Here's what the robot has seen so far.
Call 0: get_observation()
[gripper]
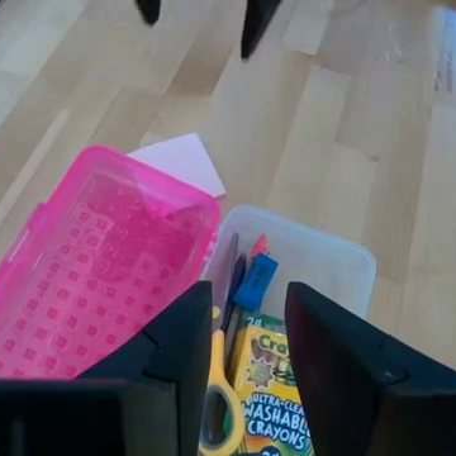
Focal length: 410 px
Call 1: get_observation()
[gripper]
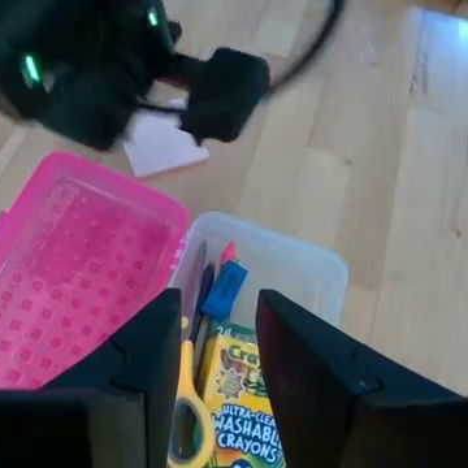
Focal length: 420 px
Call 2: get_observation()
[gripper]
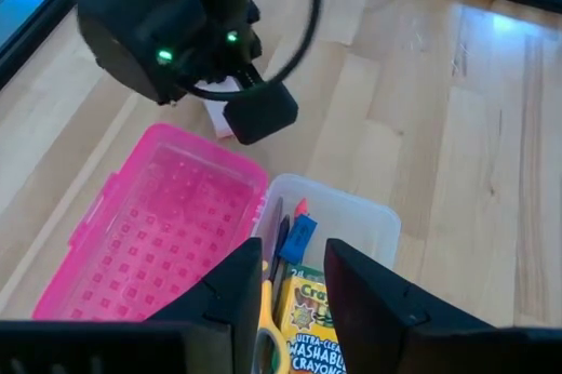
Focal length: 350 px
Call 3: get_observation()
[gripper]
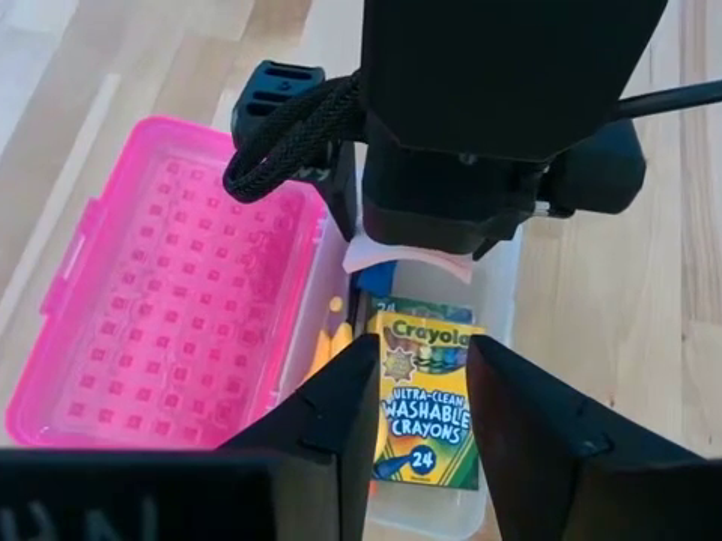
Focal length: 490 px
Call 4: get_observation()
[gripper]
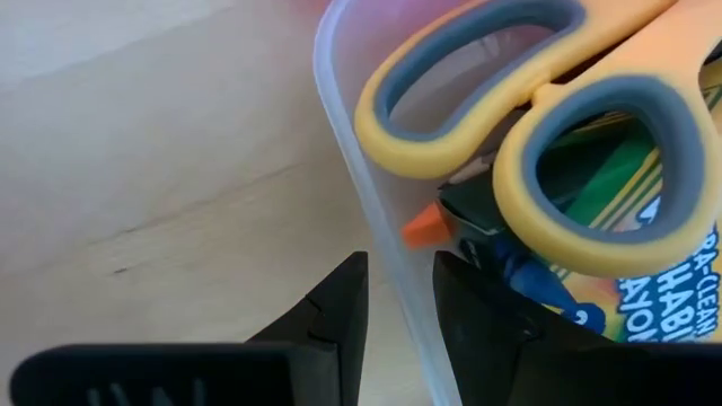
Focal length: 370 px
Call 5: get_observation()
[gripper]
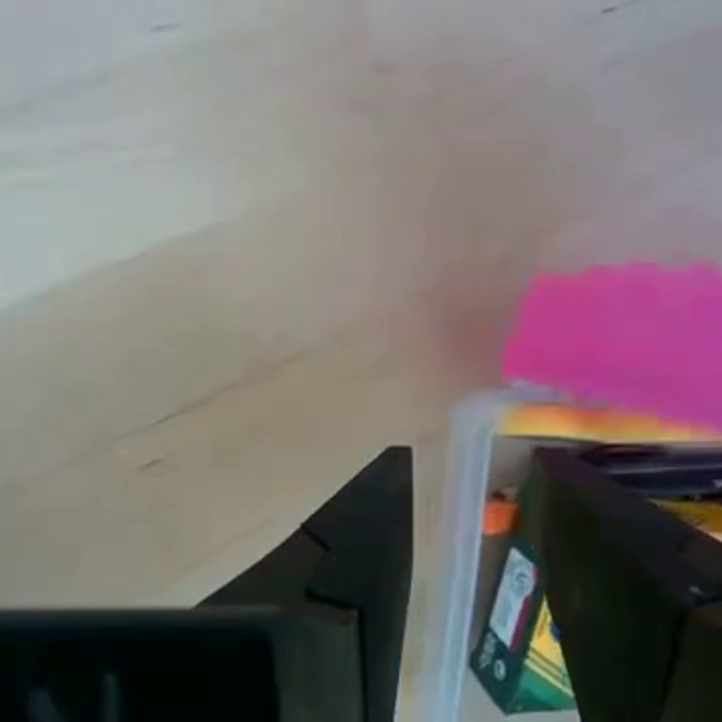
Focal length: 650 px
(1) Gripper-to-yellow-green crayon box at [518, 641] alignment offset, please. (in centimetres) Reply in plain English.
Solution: About 2.8 centimeters right and 11.1 centimeters down.
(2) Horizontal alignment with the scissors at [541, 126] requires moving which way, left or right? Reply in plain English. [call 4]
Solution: Easy: right.
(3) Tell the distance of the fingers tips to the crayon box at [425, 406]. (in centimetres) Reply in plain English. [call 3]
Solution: I estimate 18.4 centimeters.
